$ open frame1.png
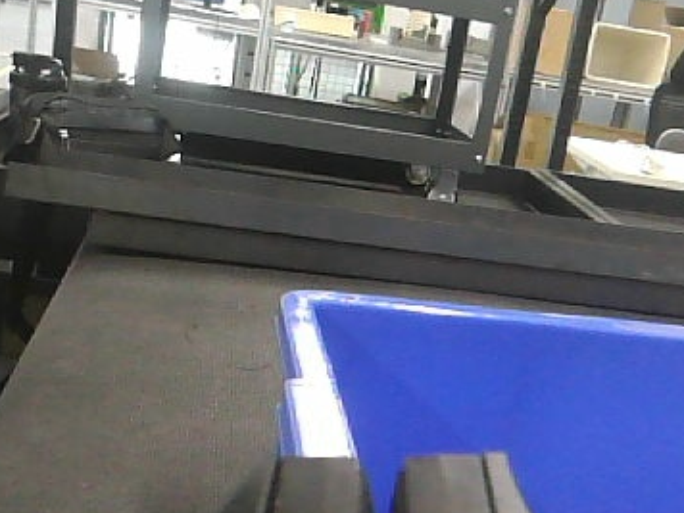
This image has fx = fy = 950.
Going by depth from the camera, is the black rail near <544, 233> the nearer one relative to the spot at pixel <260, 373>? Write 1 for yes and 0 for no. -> 0
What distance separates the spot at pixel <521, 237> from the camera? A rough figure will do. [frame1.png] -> About 1.10 metres
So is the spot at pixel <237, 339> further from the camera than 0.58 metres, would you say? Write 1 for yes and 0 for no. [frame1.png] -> 1
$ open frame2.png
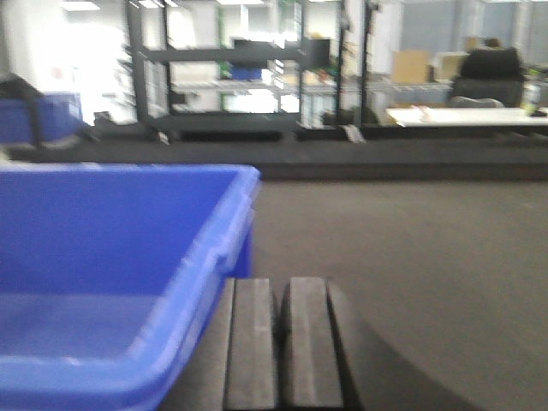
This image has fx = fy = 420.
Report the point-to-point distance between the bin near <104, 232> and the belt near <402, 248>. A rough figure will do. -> About 0.44 metres
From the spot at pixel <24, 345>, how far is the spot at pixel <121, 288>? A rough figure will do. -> About 0.12 metres
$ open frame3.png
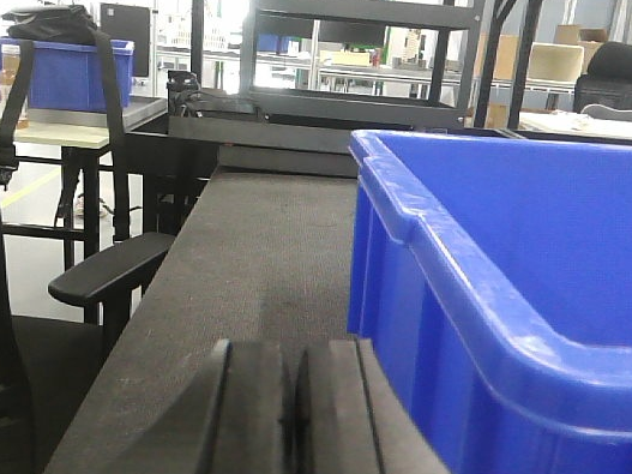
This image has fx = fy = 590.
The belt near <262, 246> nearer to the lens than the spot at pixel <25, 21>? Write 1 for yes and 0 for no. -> 1
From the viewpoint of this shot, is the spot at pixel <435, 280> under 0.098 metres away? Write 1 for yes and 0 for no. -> 0
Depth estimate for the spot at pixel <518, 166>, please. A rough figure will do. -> About 0.47 metres
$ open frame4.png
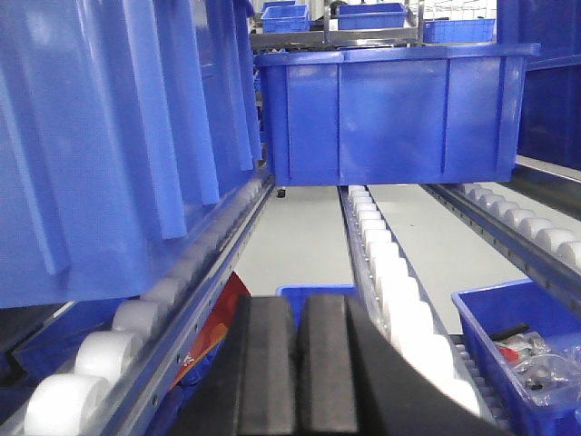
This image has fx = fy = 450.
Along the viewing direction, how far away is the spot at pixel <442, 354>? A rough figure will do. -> About 0.24 metres
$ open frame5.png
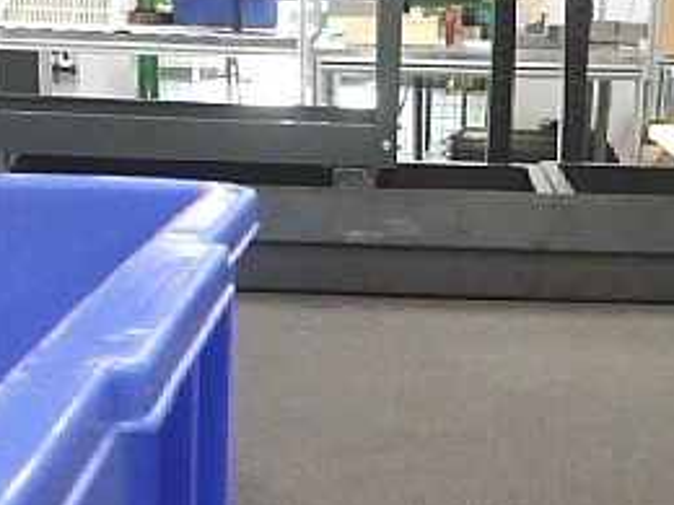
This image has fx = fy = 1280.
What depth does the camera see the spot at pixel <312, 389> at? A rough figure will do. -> About 0.79 metres
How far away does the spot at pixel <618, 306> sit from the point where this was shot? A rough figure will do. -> About 1.01 metres
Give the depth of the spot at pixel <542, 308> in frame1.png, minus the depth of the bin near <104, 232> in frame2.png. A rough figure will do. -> 0.59 metres
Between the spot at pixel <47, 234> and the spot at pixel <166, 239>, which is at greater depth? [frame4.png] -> The spot at pixel <166, 239>
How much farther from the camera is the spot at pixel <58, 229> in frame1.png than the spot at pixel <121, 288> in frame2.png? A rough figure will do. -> 0.93 metres
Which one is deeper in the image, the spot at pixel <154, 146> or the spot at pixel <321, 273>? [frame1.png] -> The spot at pixel <154, 146>
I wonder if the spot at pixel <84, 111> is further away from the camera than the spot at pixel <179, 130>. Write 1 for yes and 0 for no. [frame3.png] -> 1
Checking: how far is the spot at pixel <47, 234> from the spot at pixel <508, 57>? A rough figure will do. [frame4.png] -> About 0.53 metres
